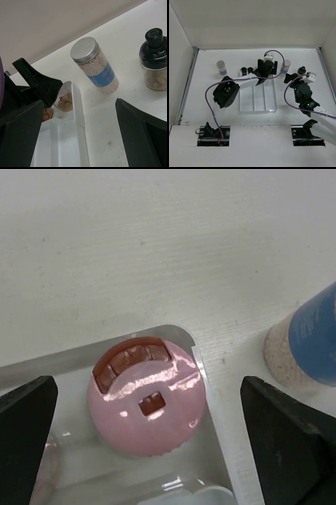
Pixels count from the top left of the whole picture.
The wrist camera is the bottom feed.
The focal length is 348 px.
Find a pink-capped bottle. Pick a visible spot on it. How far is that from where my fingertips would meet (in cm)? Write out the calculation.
Where the fingertips would meet: at (147, 385), depth: about 14.9 cm
Pink-capped bottle: at (147, 405), depth: about 13.4 cm
Ahead = object depth - fingertip depth = 13.4 - 14.9 = -1.5 cm
Right of the fingertips: about 0.1 cm
Down from the fingertips: about 0.6 cm
Straight-line distance = sqrt(ahead^2 + right^2 + down^2) = sqrt((-1.5)^2 + 0.1^2 + 0.6^2) = 1.6 cm
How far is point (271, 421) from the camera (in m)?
0.11
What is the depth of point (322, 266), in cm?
28.4
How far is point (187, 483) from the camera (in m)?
0.23
